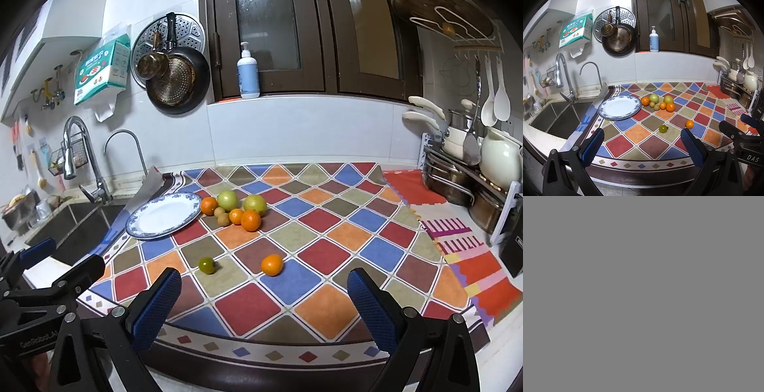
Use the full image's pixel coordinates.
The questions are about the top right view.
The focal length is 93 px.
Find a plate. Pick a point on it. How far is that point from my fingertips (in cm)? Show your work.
Where the fingertips would meet: pixel (642, 126), depth ≈ 13.1 cm
Plate: pixel (619, 108), depth ≈ 45.0 cm
Ahead = object depth − fingertip depth = 45.0 − 13.1 = 31.9 cm
Right of the fingertips ≈ -11.3 cm
Down from the fingertips ≈ -0.7 cm
Straight-line distance = √(ahead² + right² + down²) = √(31.9² + (-11.3)² + (-0.7)²) = 33.8 cm
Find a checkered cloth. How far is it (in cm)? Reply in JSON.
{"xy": [652, 120], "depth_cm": 36.4}
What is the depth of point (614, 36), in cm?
43.2
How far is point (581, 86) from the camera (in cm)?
63.7
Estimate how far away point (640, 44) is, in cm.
56.7
